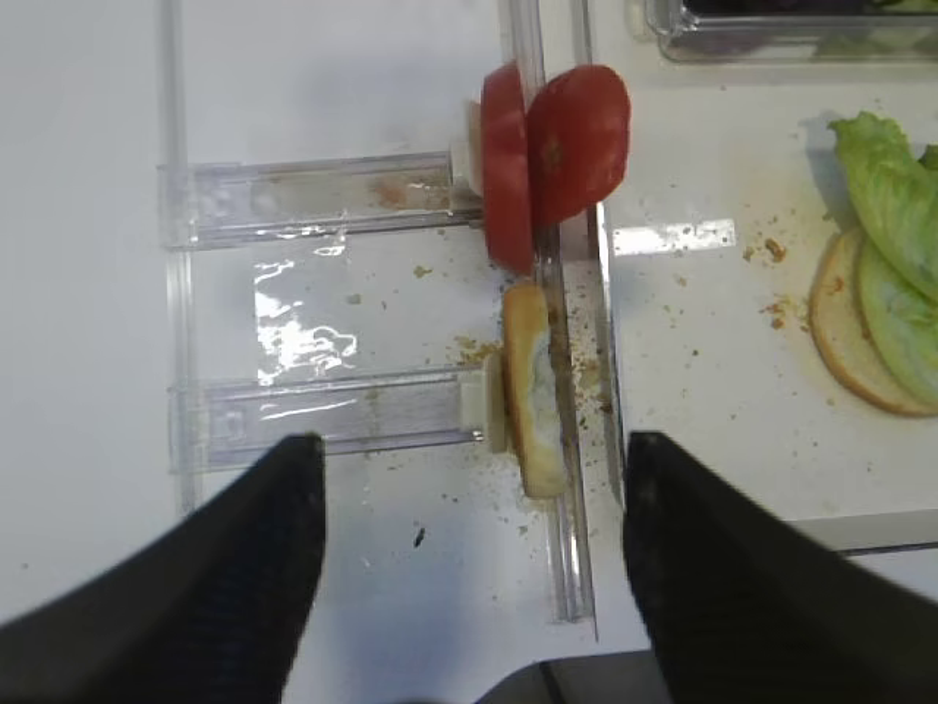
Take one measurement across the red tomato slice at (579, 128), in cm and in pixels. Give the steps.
Physical size ≈ 6.0 cm
Edges: (577, 67), (582, 210)
Size in pixels = √((582 − 577)² + (210 − 67)²) = 143 px
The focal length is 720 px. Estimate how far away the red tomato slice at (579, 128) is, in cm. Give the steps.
Distance = focal length × physical size / size in pixels = 720 × 6.0 / 143 = 30.2 cm
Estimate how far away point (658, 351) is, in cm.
33.4
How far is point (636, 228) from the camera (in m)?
0.34
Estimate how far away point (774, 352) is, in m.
0.34
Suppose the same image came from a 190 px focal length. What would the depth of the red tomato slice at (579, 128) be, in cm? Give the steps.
Distance = focal length × physical size / size in pixels = 190 × 6.0 / 143 = 8.0 cm
